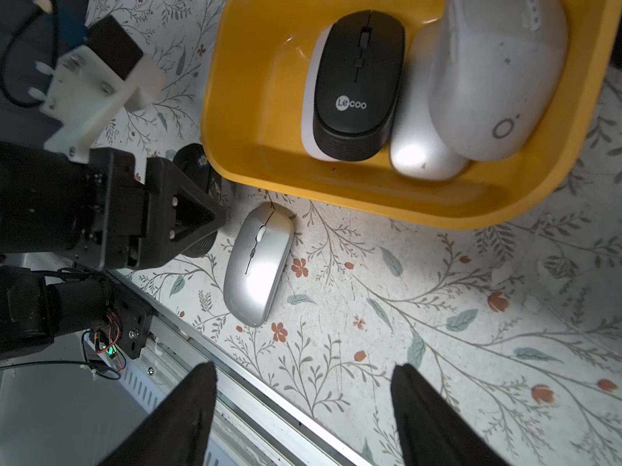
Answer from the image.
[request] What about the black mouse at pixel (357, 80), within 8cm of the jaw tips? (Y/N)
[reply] N
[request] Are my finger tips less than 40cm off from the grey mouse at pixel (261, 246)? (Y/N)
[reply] Y
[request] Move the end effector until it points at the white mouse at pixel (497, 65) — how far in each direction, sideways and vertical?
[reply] right by 9.6cm, up by 9.8cm
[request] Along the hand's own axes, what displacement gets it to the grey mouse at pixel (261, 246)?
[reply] left by 4.4cm, down by 3.7cm, forward by 15.0cm
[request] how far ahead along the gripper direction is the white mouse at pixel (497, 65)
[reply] 9.2cm
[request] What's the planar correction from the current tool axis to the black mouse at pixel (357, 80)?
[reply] right by 3.3cm, up by 9.3cm
